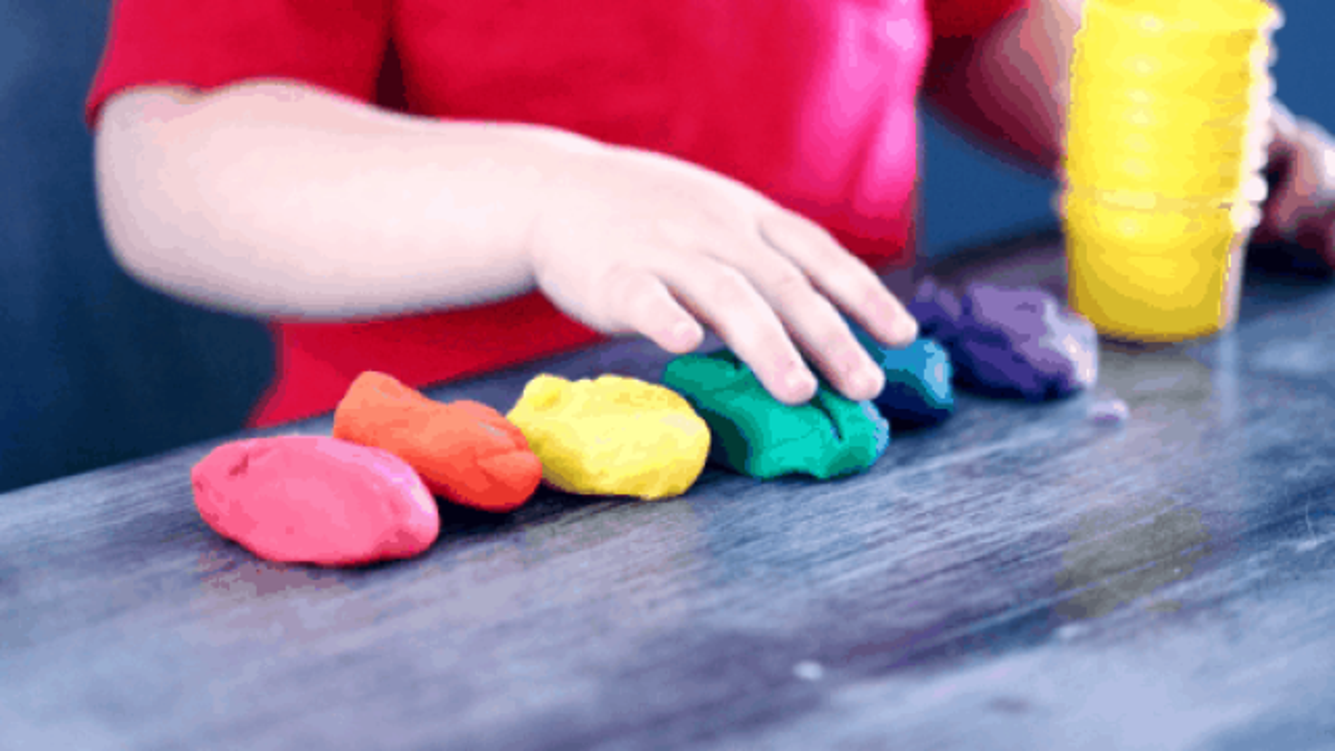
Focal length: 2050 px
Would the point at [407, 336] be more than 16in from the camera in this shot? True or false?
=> True.
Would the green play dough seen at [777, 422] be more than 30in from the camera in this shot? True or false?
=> False.
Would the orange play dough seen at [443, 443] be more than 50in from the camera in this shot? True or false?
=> False.
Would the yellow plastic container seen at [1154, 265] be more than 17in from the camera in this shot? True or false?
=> True.
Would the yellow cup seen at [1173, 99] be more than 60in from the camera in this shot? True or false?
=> False.
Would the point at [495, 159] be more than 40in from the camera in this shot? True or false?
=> False.
